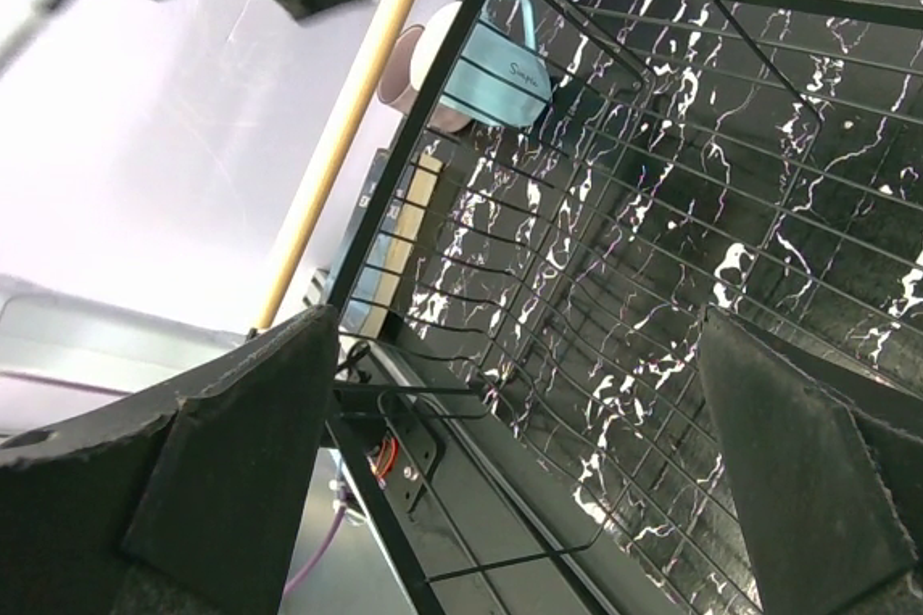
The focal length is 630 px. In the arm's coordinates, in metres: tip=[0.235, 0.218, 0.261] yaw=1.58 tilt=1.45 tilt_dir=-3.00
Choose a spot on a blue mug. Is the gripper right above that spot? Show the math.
Blue mug: pixel (498, 84)
Spot straight below the gripper: (896, 456)
Offset right in the picture ≈ -0.206 m
Offset up in the picture ≈ 0.330 m
Picture right, in the arm's axes = (cos(yaw), sin(yaw)) = (cos(1.58), sin(1.58)) = (-0.009, 1.000)
Picture up, in the arm's axes = (-sin(yaw), cos(yaw)) = (-1.000, -0.009)
Move = offset right × picture right + offset up × picture up = -0.206 × (-0.009, 1.000) + 0.330 × (-1.000, -0.009) = (-0.328, -0.209) m
Target = tip + move = (0.235, 0.218) + (-0.328, -0.209) = (-0.093, 0.009) m
Distance to move = √((-0.328)² + (-0.209)²) = 0.389 m
Lined up (within 0.02 m)? 0.389 ≥ 0.02, so no
